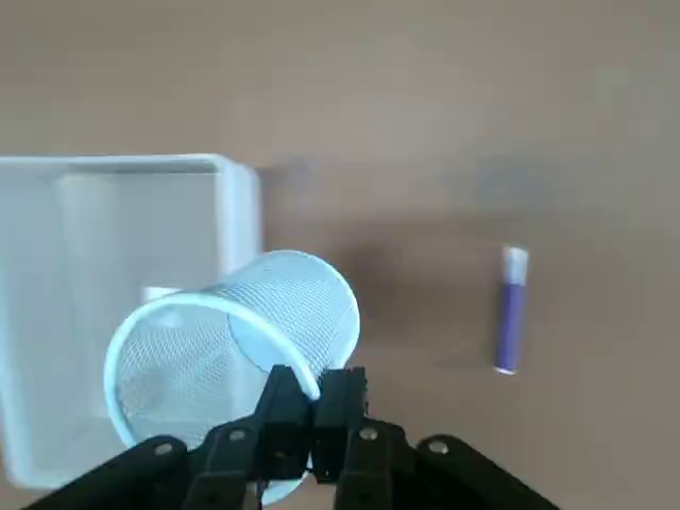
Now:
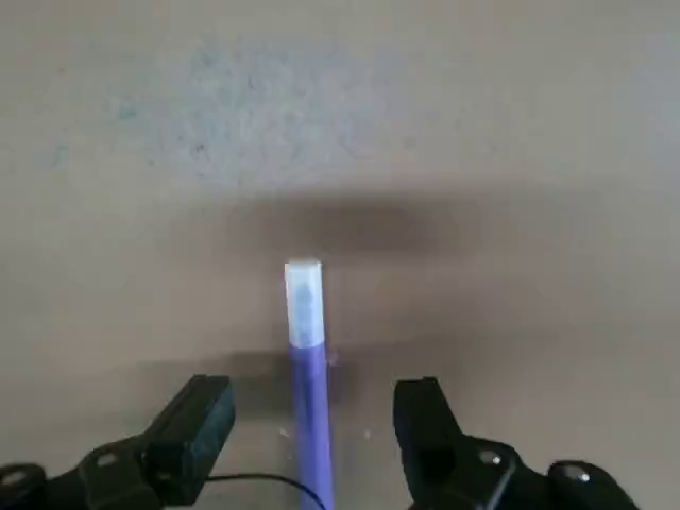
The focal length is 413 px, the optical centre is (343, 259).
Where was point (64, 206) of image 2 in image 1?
[409, 215]
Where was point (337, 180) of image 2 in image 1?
[529, 211]
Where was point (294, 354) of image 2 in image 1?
[501, 286]
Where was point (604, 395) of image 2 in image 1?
[645, 318]
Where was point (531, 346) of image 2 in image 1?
[611, 291]
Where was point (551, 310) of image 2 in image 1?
[622, 275]
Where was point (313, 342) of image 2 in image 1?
[511, 281]
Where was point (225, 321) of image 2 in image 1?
[470, 269]
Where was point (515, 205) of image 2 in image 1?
[609, 226]
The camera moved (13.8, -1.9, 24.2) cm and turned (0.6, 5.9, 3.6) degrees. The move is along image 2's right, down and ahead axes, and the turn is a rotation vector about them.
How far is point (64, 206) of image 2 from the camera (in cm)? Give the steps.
In image 1: (409, 215)
Lens distortion: small
Without the rotation = (409, 215) rotated by (-0.6, -5.9, -3.6) degrees = (363, 217)
Shift in x = 363 − 64 = 299 px
Pixels from centre = 363 − 343 = 20 px
Depth = (focal length × move right − pixels from centre × move ahead) / shift = (413 × 13.8 − 20 × 24.2) / 299 = (5699.4 − 484) / 299 = 5215.4 / 299 = 17.4 cm
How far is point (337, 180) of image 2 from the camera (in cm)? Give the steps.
In image 1: (529, 211)
Lens distortion: small
Without the rotation = (529, 211) rotated by (-0.6, -5.9, -3.6) degrees = (477, 207)
Shift in x = 477 − 337 = 140 px
Pixels from centre = 477 − 343 = 134 px
Depth = (focal length × move right − pixels from centre × move ahead) / shift = (413 × 13.8 − 134 × 24.2) / 140 = (5699.4 − 3242.8) / 140 = 2456.6 / 140 = 17.5 cm
